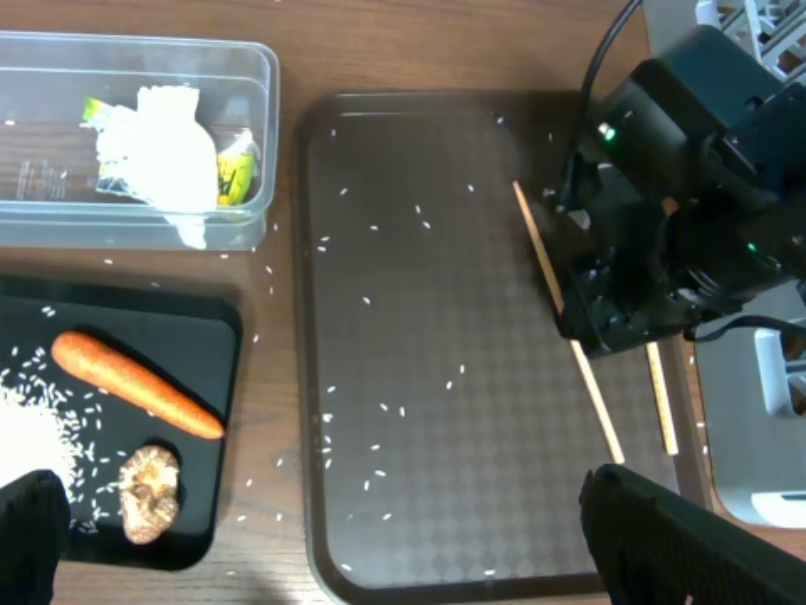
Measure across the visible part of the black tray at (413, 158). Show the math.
True span ~ 20.9 cm
Opposite edges: (300, 352), (562, 341)
Apparent span = sqrt((562 - 300)**2 + (352 - 341)**2) = 262 px
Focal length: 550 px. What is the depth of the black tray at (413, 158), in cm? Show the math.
Depth = focal length * true span / apparent span = 550 * 20.9 / 262 = 43.9 cm
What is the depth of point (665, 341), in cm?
43.7
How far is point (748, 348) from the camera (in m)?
0.392
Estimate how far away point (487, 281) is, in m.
0.447
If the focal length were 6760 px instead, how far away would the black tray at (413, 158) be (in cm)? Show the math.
Depth = focal length * true span / apparent span = 6760 * 20.9 / 262 = 539.3 cm
